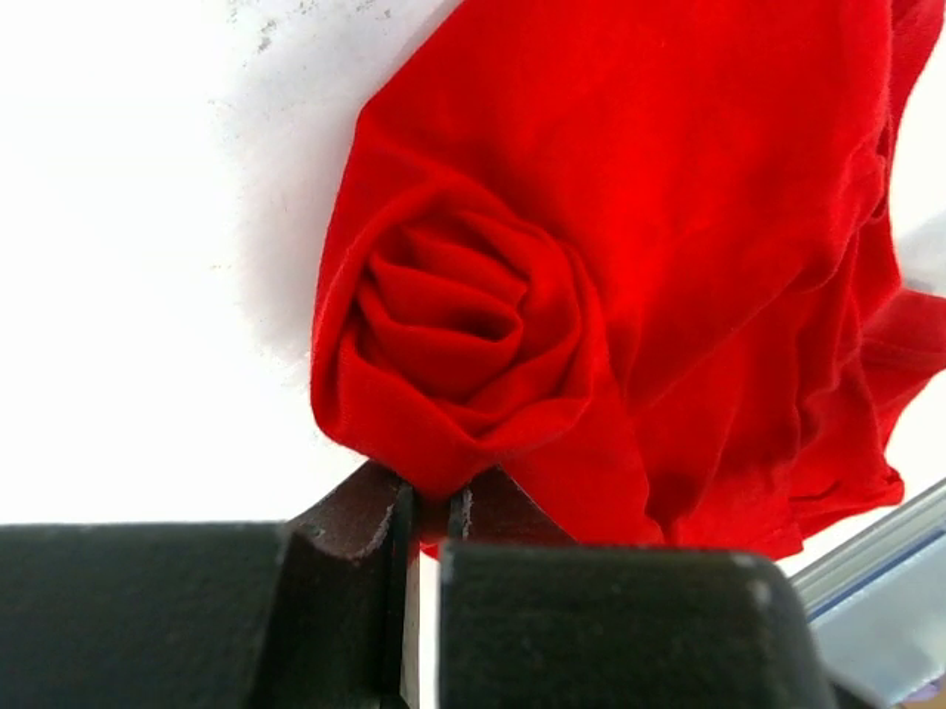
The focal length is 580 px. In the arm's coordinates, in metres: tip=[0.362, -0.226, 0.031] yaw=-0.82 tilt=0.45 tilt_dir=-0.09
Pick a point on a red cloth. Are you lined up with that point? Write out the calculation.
Red cloth: pixel (609, 279)
Where the gripper would land: (425, 381)
Offset right in the picture ≈ 0.046 m
Offset up in the picture ≈ 0.032 m
Picture right, in the arm's axes = (cos(yaw), sin(yaw)) = (cos(-0.82), sin(-0.82)) = (0.682, -0.731)
Picture up, in the arm's axes = (-sin(yaw), cos(yaw)) = (0.731, 0.682)
Move = offset right × picture right + offset up × picture up = 0.046 × (0.682, -0.731) + 0.032 × (0.731, 0.682) = (0.055, -0.012) m
Goal = tip + move = (0.362, -0.226) + (0.055, -0.012) = (0.417, -0.238) m
Length of the move = √(0.055² + (-0.012)²) = 0.056 m
Lined up (within 0.02 m)? 0.056 ≥ 0.02, so no
